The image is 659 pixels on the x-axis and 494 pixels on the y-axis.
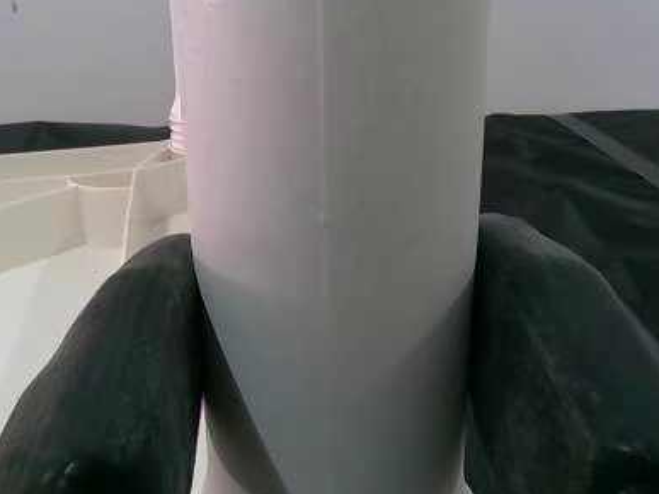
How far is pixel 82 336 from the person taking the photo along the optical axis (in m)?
0.069

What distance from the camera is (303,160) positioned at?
0.227 ft

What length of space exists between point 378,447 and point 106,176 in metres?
0.322

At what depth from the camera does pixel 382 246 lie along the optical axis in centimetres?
7.2

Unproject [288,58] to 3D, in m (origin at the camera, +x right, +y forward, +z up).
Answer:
(-0.004, 0.066, 0.019)

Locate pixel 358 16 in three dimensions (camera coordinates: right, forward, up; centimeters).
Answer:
(0.3, 6.5, 2.2)

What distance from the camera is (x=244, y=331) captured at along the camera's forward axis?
0.256 feet

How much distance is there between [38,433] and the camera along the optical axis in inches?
2.36

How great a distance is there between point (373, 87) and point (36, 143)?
1.832ft

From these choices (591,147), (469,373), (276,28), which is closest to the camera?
(276,28)

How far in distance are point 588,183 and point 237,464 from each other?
0.492 meters

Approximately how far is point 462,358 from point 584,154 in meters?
0.535

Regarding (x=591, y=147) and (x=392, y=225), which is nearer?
(x=392, y=225)

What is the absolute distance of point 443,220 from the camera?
75 millimetres

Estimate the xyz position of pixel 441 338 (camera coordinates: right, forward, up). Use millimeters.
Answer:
(13, 81, -10)

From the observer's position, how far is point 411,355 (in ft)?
0.258

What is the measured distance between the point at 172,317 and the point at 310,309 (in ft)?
0.050

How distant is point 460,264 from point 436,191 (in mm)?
10

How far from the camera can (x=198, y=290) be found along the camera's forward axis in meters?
0.084

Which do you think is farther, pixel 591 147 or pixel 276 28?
pixel 591 147

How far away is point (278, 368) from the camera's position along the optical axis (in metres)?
0.078

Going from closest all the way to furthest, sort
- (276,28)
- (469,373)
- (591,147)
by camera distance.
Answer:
1. (276,28)
2. (469,373)
3. (591,147)
